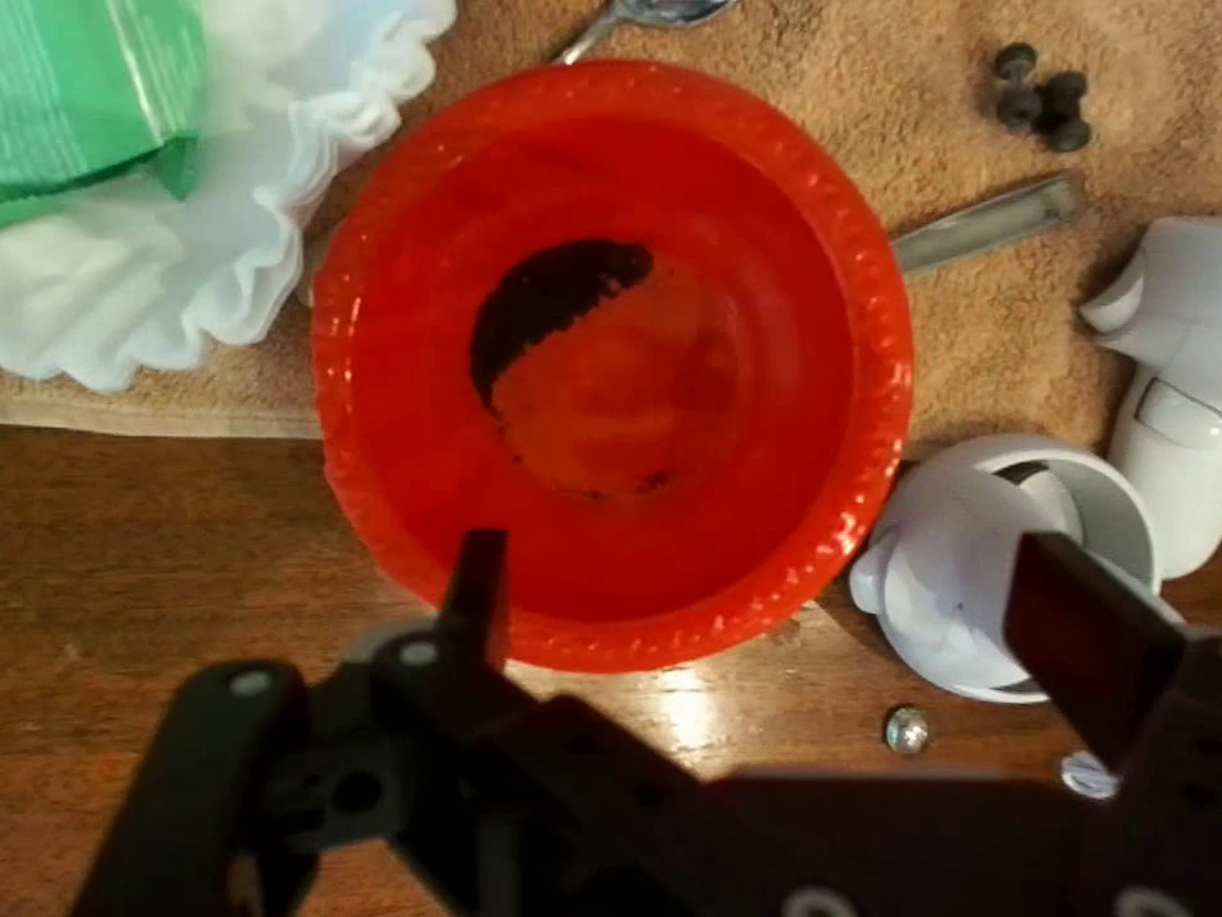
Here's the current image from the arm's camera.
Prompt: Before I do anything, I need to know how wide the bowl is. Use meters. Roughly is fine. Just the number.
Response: 0.15

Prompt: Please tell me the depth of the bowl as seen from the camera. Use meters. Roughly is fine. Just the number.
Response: 0.27

